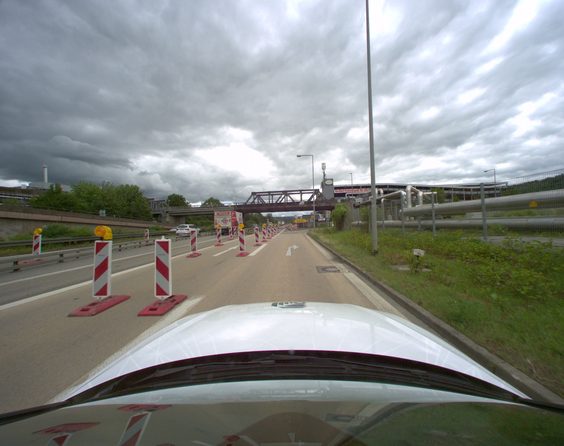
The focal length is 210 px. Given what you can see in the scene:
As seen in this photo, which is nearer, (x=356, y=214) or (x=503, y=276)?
(x=503, y=276)

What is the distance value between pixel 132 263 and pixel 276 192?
58.7 metres

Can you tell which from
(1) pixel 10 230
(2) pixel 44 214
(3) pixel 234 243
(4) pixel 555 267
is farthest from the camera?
(2) pixel 44 214

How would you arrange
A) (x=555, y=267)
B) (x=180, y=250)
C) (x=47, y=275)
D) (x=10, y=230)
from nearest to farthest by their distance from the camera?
(x=555, y=267)
(x=47, y=275)
(x=180, y=250)
(x=10, y=230)

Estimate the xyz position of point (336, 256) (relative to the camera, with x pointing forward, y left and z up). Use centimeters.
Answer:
(928, -222, -152)

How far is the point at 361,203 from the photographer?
181 feet

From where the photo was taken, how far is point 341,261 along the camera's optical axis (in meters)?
8.24

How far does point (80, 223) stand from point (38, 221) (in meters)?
4.79

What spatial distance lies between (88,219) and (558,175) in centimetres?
4241

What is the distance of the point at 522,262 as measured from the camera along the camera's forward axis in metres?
5.19

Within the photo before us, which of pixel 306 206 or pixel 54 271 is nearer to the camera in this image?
pixel 54 271

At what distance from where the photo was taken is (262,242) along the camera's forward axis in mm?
17094

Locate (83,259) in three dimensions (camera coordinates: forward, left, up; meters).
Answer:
(10.53, 10.08, -1.83)

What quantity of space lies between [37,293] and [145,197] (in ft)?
219

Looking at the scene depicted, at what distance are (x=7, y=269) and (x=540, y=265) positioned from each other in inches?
634

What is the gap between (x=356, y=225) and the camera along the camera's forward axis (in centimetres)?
2173

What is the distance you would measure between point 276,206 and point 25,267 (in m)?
56.6

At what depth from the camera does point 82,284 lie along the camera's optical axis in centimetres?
563

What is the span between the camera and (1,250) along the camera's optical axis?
1185 cm

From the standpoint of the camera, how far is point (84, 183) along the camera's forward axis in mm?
49237

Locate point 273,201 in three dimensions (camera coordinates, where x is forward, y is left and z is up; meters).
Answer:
(66.49, 3.98, 6.29)

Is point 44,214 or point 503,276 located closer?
point 503,276

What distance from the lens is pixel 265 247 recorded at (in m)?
13.9
